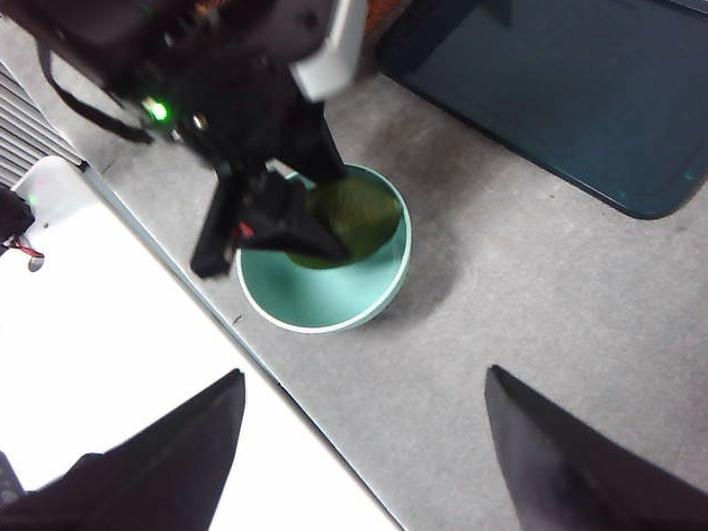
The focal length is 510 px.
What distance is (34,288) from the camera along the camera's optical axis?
18.57 inches

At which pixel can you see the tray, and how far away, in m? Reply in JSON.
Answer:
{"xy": [547, 83], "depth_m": 0.376}

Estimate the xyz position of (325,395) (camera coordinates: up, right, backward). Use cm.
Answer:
(-9.1, -2.0, -35.5)

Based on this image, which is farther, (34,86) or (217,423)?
(34,86)

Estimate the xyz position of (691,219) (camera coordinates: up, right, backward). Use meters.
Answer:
(0.029, 0.213, -0.317)

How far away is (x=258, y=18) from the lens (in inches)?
7.95

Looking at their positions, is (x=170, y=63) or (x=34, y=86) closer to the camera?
(x=170, y=63)

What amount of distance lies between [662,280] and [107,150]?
488mm

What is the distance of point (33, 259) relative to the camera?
1.587 feet

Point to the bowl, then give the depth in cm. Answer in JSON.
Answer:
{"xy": [333, 288], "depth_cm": 36.9}

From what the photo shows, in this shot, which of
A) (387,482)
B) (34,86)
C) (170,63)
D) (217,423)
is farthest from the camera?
(34,86)

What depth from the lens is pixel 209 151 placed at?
0.23m

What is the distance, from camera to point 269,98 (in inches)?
8.89

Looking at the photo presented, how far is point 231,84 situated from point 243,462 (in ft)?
0.85

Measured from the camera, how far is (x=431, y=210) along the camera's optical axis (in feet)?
1.23

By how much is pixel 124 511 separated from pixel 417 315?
0.952ft

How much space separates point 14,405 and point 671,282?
510 mm

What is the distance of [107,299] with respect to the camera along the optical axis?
0.44 m

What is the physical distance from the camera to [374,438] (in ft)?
1.10
